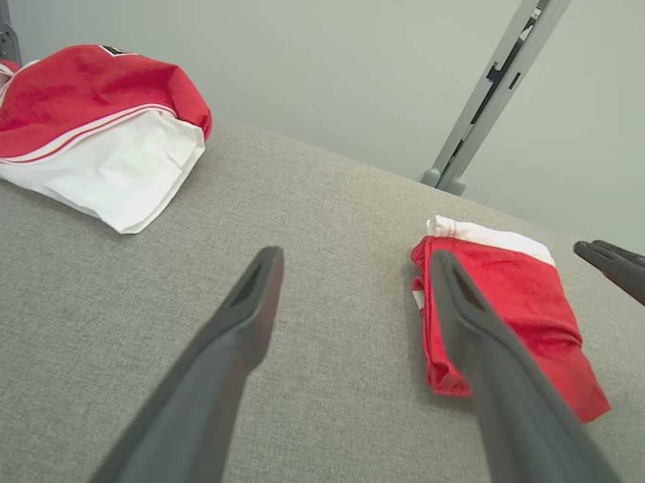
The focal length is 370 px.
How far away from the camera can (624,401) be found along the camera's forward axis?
304mm

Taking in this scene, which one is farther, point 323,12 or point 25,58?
point 25,58

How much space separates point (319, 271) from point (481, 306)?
9.25 inches

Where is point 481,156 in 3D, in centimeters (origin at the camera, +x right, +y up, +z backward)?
(37.6, 20.0, -84.4)

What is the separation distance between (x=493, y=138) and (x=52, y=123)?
802 millimetres

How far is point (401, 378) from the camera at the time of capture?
262 mm

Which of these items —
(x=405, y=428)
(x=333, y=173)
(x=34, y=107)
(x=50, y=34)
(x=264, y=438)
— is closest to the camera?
(x=264, y=438)

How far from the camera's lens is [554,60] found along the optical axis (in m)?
0.70

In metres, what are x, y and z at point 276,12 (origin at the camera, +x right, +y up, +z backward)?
(-0.088, 0.444, -0.710)

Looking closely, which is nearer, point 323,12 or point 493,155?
point 323,12

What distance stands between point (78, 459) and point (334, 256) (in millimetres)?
220

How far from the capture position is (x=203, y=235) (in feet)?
1.01

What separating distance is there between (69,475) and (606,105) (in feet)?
3.26

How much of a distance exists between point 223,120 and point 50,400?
36.7 centimetres

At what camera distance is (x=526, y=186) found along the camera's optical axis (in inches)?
34.24

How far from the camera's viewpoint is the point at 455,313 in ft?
0.26

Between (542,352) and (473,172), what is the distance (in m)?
0.69

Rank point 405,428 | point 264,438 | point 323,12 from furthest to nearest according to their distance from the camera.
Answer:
point 323,12
point 405,428
point 264,438

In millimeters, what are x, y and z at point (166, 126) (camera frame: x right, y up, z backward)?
(-135, 100, -325)

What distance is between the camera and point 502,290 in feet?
0.95

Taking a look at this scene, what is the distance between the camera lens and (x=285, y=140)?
19.21 inches

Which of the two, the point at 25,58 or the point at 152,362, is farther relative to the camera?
the point at 25,58

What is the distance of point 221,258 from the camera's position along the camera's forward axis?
0.29m
